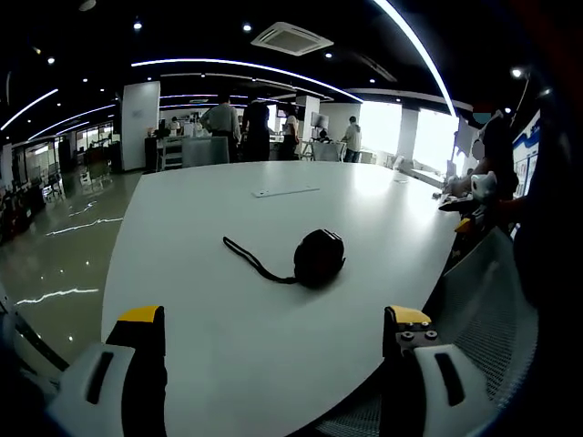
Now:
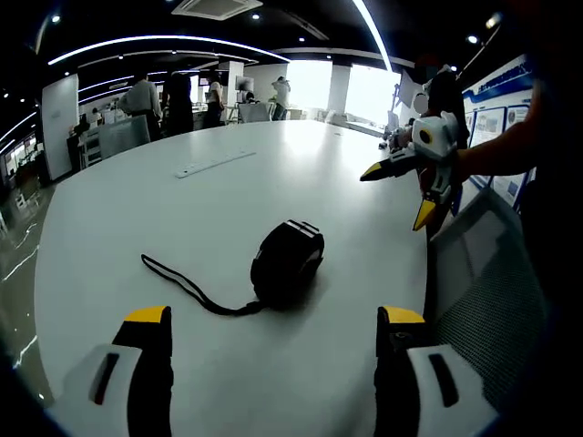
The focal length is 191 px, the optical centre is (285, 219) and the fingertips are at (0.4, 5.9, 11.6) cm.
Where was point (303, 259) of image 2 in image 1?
[329, 252]
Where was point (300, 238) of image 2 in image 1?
[327, 239]
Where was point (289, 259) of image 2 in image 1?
[321, 251]
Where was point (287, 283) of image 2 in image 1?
[317, 265]
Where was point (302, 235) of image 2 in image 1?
[329, 237]
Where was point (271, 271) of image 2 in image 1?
[308, 256]
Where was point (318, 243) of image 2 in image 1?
[339, 245]
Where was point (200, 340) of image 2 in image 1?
[250, 290]
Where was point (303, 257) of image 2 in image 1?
[330, 251]
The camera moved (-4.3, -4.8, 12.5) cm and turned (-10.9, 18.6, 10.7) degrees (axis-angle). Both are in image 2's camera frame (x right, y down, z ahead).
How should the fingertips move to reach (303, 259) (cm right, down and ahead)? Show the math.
Match in image 1: (329, 252)
Lens distortion: small
Without the rotation = (329, 252) rotated by (10.9, -18.6, -10.7) degrees = (268, 212)
Parallax in y = 212 − 259 = -47 px
Pixels from centre = 212 − 219 = -7 px
Depth = (focal length × move down − pixels from centre × move ahead) / parallax = (191 × (-4.8) − (-7) × 12.5) / (-47) = (-916.8 − (-87.5)) / (-47) = -829.3 / (-47) = 17.6 cm
Right of the camera = (x − centre x) × depth / focal length = (303 − 285) × 17.6 / 191 = 1.7 cm
Down from the camera = (y − centre y) × depth / focal length = (259 − 219) × 17.6 / 191 = 3.7 cm
From the fingertips = (right, down, depth) − fingertips = (1.7, 3.7, 17.6) − (0.4, 5.9, 11.6) = (1.3, -2.2, 6.0) cm
Between the fingers? no
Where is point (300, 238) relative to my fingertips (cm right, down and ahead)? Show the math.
Match in image 1: (327, 239)
Lens distortion: small
Without the rotation = (327, 239) rotated by (10.9, -18.6, -10.7) degrees = (264, 200)
Parallax in y = 200 − 238 = -38 px
Pixels from centre = 200 − 219 = -19 px
Depth = (focal length × move down − pixels from centre × move ahead) / parallax = (191 × (-4.8) − (-19) × 12.5) / (-38) = (-916.8 − (-237.5)) / (-38) = -679.3 / (-38) = 17.9 cm
Right of the camera = (x − centre x) × depth / focal length = (300 − 285) × 17.9 / 191 = 1.4 cm
Down from the camera = (y − centre y) × depth / focal length = (238 − 219) × 17.9 / 191 = 1.8 cm
From the fingertips = (right, down, depth) − fingertips = (1.4, 1.8, 17.9) − (0.4, 5.9, 11.6) = (1.0, -4.1, 6.3) cm
Between the fingers? no
